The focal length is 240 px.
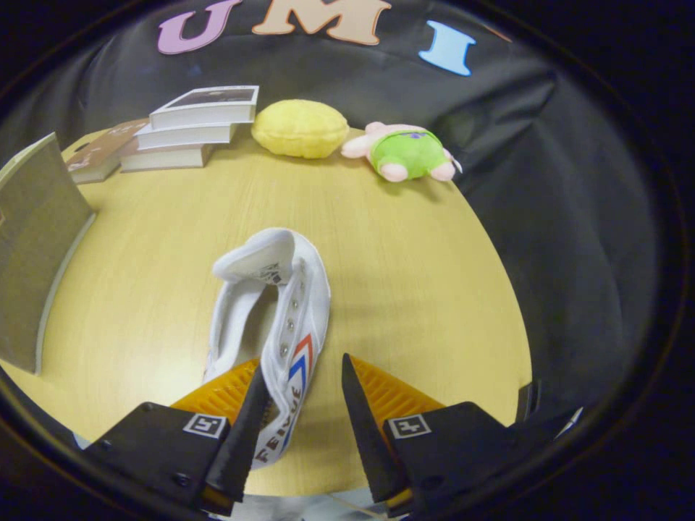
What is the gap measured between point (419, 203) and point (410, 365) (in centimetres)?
31.2

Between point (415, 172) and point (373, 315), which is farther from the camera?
point (415, 172)

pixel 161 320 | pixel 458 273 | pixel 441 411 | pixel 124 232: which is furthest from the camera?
pixel 458 273

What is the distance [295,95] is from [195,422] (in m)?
0.853

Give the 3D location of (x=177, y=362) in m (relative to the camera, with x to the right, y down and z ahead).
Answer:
(-0.148, 0.104, 0.151)

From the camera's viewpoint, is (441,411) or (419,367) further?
(419,367)

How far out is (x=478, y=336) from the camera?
27.0 centimetres

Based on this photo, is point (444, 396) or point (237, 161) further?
point (237, 161)

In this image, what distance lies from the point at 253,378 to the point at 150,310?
15.1 cm

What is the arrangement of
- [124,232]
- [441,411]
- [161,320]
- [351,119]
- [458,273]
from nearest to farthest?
[441,411]
[161,320]
[124,232]
[458,273]
[351,119]

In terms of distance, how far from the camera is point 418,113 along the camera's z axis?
1.947ft

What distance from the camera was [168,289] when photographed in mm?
186

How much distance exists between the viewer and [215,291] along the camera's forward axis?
0.677 feet

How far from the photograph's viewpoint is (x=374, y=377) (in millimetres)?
116

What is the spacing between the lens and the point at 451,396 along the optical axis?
20.7 cm

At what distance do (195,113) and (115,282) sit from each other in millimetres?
296

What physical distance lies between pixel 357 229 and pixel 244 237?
0.148 m

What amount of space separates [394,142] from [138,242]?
407mm

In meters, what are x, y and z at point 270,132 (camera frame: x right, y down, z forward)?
(-0.114, -0.237, 0.313)

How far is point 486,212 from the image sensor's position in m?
0.788

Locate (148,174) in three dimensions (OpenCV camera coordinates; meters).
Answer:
(-0.311, -0.168, 0.255)

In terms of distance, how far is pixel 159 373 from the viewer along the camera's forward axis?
136 millimetres

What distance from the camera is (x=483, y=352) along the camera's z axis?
0.841 ft
